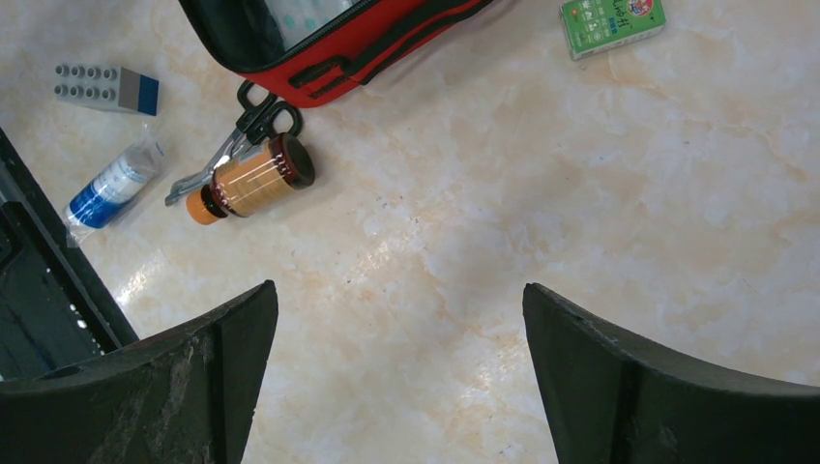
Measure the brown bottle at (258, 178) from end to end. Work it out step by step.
Real span ≈ 10.4 cm
Opposite edges: (189, 212), (308, 154)
Span in pixels = √((308 − 189)² + (212 − 154)²) = 132 px
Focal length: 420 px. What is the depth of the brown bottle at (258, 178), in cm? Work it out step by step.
Distance from the camera = focal length × real span / span in pixels = 420 × 10.4 / 132 = 33.1 cm
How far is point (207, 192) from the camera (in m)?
0.326
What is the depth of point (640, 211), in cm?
29.0
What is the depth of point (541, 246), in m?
0.306
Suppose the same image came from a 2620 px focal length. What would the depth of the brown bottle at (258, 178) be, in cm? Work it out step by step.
Distance from the camera = focal length × real span / span in pixels = 2620 × 10.4 / 132 = 206.4 cm
